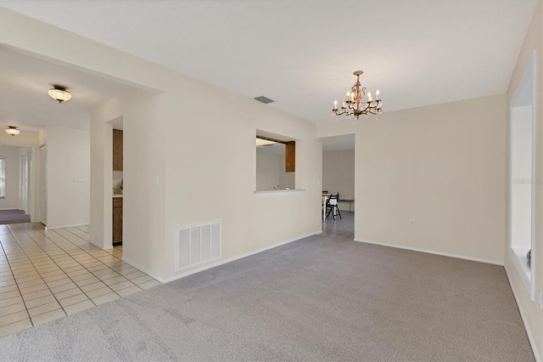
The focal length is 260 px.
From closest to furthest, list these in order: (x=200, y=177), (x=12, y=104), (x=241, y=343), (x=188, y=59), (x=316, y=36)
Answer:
1. (x=241, y=343)
2. (x=316, y=36)
3. (x=188, y=59)
4. (x=200, y=177)
5. (x=12, y=104)

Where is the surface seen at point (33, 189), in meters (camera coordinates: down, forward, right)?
(0.25, 7.15, -6.67)

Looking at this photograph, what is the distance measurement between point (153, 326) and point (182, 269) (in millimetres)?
1120

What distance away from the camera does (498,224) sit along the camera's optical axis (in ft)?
12.4

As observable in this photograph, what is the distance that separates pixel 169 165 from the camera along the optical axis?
9.95 ft

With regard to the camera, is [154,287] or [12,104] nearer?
[154,287]

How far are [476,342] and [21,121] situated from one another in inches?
330

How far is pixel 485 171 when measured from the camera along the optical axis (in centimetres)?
386

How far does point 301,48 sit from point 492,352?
2.92m

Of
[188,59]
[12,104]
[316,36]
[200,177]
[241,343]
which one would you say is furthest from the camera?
[12,104]

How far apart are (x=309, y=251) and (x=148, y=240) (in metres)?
2.52

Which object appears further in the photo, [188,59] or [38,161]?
[38,161]

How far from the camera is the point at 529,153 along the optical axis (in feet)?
9.66

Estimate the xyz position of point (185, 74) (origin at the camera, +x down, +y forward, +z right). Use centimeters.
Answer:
(-133, 318, -107)

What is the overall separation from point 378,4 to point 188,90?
2.29 meters

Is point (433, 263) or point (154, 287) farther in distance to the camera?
point (433, 263)

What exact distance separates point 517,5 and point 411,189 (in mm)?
3077

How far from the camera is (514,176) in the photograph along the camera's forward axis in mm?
3031

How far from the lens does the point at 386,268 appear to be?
140 inches

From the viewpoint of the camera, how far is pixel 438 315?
7.54ft

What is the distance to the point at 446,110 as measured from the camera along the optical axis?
13.7 feet

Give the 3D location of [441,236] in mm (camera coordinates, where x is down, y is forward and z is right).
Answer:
(922, 4234, 2822)

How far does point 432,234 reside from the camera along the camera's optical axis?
432 cm
